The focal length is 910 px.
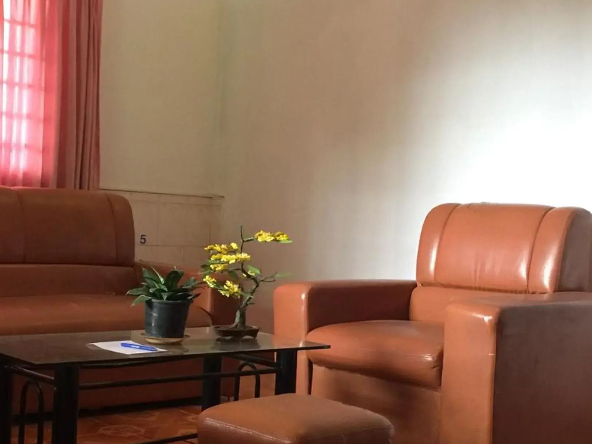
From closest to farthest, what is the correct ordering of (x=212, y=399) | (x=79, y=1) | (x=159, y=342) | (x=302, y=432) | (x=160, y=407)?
1. (x=302, y=432)
2. (x=159, y=342)
3. (x=212, y=399)
4. (x=160, y=407)
5. (x=79, y=1)

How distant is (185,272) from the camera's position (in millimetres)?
4046

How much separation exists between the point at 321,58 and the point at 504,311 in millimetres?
2684

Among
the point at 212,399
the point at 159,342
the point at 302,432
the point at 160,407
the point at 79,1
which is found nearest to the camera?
the point at 302,432

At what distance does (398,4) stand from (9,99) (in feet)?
7.04

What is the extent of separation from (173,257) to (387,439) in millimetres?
3511

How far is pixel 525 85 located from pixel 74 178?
243 cm

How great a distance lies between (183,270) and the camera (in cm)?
403

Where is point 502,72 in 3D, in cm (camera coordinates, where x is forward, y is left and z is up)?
(443, -97, 71)

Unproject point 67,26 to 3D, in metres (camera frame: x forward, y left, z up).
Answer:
(5.03, 1.29, 1.10)

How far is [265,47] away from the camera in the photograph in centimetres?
572

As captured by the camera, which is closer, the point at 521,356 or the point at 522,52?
the point at 521,356

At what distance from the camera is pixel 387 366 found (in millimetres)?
3327

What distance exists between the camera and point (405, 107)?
4.86m

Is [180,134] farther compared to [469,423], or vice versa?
[180,134]

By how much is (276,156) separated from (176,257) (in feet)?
2.95

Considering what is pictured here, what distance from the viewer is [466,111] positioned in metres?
4.57

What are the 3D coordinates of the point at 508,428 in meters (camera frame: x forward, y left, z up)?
(3.10, -0.71, -0.69)

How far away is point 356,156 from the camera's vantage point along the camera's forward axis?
16.8ft

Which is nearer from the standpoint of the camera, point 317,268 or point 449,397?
point 449,397

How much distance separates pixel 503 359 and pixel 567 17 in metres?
1.86

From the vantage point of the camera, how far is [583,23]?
413 cm

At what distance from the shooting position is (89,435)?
132 inches
